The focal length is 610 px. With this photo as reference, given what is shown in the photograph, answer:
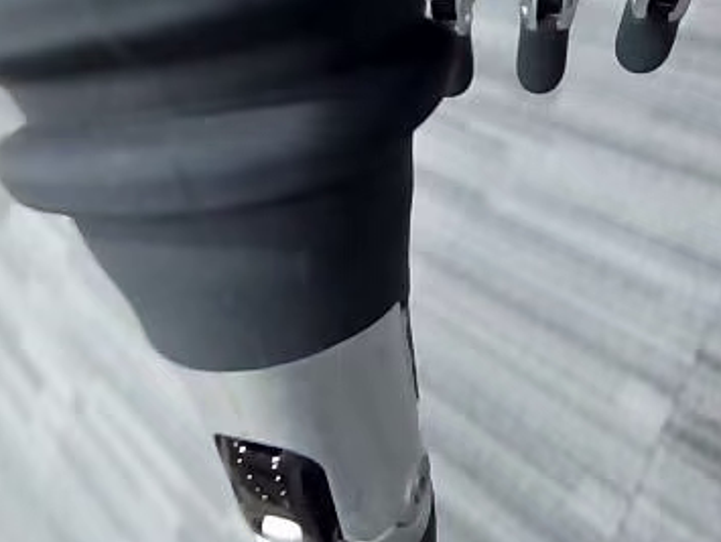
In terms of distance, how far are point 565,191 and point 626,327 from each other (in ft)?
0.51

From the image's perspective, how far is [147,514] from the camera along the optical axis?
3.499 feet

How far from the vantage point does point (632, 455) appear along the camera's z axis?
571 millimetres

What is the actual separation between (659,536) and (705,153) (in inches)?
14.20

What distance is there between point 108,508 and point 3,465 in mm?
389

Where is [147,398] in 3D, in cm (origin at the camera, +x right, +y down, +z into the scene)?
(-34.3, 20.7, 110.0)

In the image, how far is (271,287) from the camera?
6.3 cm

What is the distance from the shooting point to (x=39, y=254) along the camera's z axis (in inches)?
54.91

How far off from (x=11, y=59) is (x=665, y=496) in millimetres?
626

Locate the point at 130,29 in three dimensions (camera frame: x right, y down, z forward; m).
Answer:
(-0.018, -0.019, 0.050)

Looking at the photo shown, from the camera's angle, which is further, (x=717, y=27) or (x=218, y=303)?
(x=717, y=27)

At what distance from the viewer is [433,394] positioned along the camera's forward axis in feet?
2.37

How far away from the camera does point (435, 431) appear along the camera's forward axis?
0.72 m

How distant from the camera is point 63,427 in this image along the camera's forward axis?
1258mm

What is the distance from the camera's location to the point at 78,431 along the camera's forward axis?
48.18 inches

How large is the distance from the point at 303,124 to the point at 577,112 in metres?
0.64

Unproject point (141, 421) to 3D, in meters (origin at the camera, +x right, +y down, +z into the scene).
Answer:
(-0.353, 0.243, 1.105)

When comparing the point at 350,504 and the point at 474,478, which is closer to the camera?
the point at 350,504

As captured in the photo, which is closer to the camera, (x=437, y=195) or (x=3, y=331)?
(x=437, y=195)

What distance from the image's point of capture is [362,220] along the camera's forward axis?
0.204 ft

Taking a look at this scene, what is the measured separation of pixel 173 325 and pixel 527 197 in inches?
24.86

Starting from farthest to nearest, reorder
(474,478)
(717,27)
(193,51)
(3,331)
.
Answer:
(3,331) > (474,478) > (717,27) > (193,51)

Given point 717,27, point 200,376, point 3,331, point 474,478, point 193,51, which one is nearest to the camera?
point 193,51
